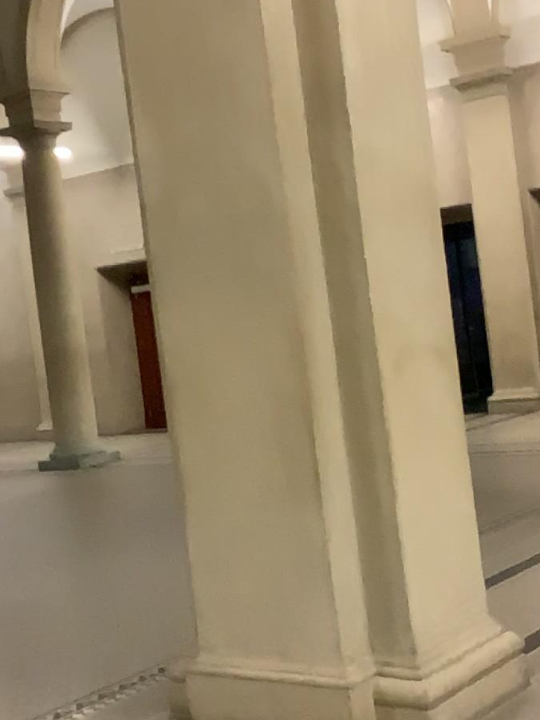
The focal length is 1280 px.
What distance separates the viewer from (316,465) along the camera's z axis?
4.40m

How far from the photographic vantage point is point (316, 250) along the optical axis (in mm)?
4351

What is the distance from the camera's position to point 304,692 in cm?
441

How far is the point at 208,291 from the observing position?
4511mm

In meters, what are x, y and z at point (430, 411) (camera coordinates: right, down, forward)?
(0.58, 0.19, 4.62)

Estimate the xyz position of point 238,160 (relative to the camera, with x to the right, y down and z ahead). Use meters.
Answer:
(-0.11, -0.69, 4.39)

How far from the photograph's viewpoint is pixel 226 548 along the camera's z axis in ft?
15.0

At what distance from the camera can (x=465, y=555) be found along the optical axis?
4681 mm

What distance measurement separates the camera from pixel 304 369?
4.37m

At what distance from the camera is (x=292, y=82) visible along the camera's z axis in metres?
4.33

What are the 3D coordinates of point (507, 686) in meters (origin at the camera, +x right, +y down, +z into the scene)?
(0.86, 1.18, 4.61)

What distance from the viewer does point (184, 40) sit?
14.6 feet
